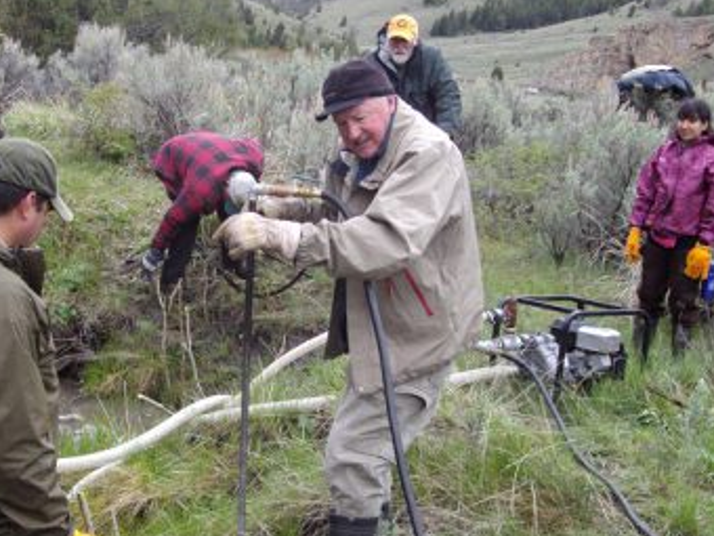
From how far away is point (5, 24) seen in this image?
21.2m

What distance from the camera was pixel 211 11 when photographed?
24373mm

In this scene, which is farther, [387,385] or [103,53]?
[103,53]

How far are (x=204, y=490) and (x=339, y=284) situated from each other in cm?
184

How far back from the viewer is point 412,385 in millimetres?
3154

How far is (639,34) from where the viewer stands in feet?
147

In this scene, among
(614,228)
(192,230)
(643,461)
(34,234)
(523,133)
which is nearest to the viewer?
(34,234)

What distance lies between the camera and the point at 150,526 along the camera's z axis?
438cm

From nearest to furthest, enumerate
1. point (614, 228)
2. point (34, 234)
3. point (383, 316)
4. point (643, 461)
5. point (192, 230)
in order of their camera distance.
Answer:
point (34, 234) → point (383, 316) → point (643, 461) → point (192, 230) → point (614, 228)

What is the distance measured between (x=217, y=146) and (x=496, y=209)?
6385 millimetres

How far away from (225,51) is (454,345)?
2037 cm

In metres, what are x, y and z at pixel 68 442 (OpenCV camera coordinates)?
(-1.80, 1.09, 5.27)

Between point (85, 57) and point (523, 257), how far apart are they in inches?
418

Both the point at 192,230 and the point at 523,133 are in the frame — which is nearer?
the point at 192,230

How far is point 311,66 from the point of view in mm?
14704

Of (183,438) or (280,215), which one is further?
(183,438)

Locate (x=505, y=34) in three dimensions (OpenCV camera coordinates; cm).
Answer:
(1283, -2018, 7553)

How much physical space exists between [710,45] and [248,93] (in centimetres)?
3959

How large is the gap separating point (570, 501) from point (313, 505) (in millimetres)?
1142

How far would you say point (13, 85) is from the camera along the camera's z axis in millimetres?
15309

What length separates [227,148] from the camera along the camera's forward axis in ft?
13.8

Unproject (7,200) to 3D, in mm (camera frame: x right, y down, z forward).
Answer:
(-1012, -194, 2476)

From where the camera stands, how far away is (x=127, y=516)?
4.52 metres
